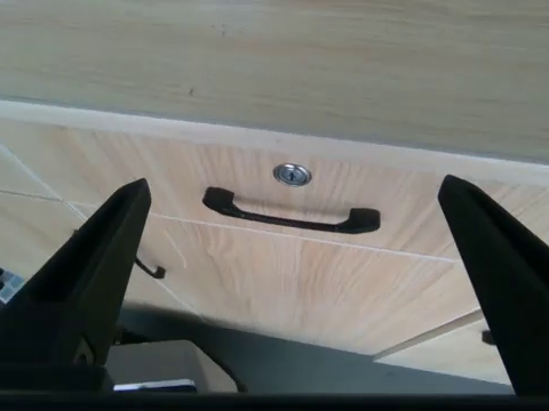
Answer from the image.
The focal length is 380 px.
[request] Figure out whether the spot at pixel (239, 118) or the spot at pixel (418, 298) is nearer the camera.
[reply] the spot at pixel (239, 118)
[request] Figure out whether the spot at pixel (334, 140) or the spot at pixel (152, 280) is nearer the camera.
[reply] the spot at pixel (334, 140)
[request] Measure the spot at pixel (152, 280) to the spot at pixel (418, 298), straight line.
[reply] roughly 0.435m
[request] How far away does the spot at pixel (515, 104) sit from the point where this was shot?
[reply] roughly 0.225m
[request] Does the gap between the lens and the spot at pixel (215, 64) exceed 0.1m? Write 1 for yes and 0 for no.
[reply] 1
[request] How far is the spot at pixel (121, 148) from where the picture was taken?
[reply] roughly 0.251m
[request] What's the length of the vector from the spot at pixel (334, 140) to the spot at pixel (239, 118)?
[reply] roughly 0.056m
